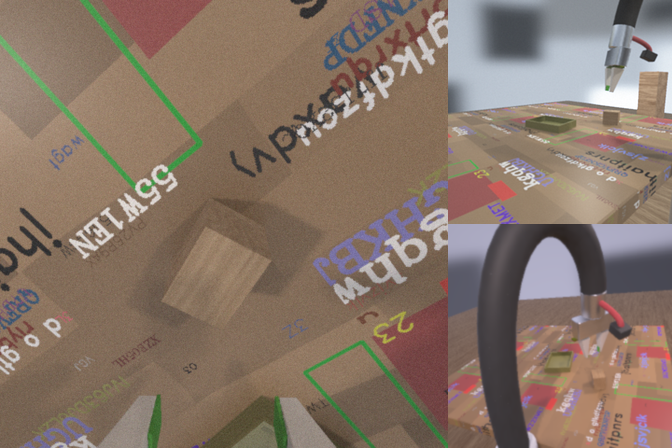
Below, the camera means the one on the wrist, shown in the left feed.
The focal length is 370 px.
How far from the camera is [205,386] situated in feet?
0.85

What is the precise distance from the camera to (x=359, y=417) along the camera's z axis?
0.27 metres

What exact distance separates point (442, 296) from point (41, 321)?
0.25 m

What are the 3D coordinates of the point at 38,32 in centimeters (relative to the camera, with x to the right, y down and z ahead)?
(-8.8, -9.1, 17.5)

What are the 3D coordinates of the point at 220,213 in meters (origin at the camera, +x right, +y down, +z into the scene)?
(-0.002, -0.005, 0.192)

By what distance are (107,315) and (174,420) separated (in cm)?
10.1

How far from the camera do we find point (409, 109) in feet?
0.61

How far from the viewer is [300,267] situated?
0.22 metres

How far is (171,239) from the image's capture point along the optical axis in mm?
217

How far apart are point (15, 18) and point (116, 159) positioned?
0.08 meters

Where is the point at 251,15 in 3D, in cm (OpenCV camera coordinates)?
(1.3, -9.6, 17.1)

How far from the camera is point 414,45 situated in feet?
0.58

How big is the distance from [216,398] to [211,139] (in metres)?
0.18

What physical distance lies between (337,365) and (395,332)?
43 millimetres

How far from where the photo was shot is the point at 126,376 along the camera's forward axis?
259mm

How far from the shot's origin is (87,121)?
0.626 ft

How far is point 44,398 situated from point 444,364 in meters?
0.28

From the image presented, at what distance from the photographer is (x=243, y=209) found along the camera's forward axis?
0.21m
